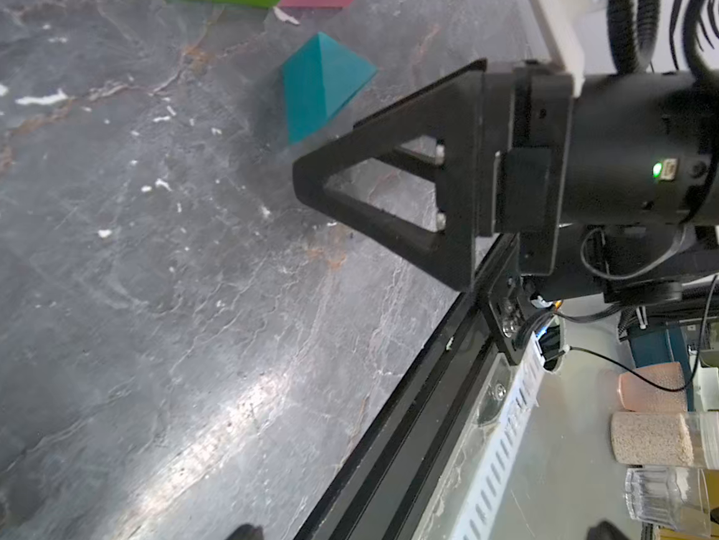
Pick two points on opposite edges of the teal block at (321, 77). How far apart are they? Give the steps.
Actual size: about 4.2 cm
Edges: (286, 112), (350, 49)
Apparent size = sqrt((350 - 286)^2 + (112 - 49)^2) = 90 px
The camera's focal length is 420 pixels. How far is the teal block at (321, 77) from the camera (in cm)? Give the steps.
Depth = focal length * actual size / apparent size = 420 * 4.2 / 90 = 19.6 cm
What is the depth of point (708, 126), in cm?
14.8
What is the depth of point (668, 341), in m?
0.670
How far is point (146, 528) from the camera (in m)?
0.137
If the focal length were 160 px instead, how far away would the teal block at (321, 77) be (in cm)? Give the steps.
Depth = focal length * actual size / apparent size = 160 * 4.2 / 90 = 7.5 cm
